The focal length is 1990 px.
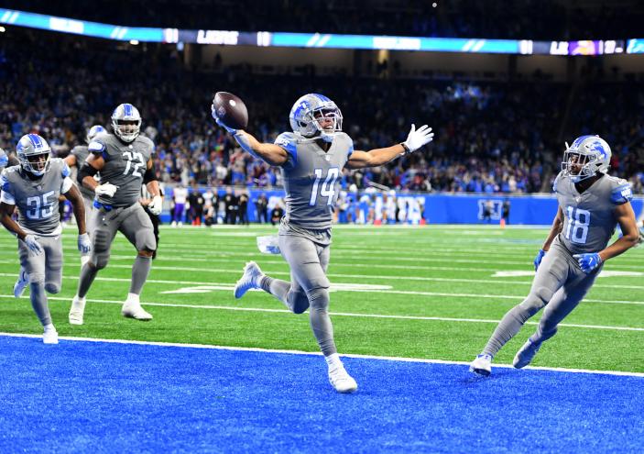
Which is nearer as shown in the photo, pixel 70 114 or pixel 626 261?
pixel 626 261

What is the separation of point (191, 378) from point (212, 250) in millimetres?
26068

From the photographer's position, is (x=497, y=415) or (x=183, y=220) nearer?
(x=497, y=415)

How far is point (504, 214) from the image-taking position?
72.9 meters

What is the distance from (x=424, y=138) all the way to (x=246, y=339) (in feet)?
9.64

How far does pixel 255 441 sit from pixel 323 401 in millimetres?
2010

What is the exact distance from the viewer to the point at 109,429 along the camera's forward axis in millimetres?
9680

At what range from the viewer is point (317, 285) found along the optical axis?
1217cm

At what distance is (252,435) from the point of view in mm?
9516

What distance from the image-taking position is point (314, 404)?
11.0 metres

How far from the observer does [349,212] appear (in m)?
70.2

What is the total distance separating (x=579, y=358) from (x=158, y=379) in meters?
3.67

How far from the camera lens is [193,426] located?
32.4 feet

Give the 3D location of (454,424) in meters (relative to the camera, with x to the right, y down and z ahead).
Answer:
(0.68, 1.00, 10.12)

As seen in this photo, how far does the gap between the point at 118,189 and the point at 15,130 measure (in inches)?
2022

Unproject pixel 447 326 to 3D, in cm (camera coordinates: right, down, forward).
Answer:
(114, 90, 1812)

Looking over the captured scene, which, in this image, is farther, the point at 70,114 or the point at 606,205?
the point at 70,114

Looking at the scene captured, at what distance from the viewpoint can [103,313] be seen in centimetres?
1937

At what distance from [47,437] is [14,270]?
19.6 meters

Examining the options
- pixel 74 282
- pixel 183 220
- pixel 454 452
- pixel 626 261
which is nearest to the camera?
pixel 454 452

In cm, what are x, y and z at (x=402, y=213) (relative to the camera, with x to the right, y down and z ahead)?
(289, -49, 7137)

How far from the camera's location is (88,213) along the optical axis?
2619cm

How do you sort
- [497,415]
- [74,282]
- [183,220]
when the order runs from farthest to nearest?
[183,220] → [74,282] → [497,415]
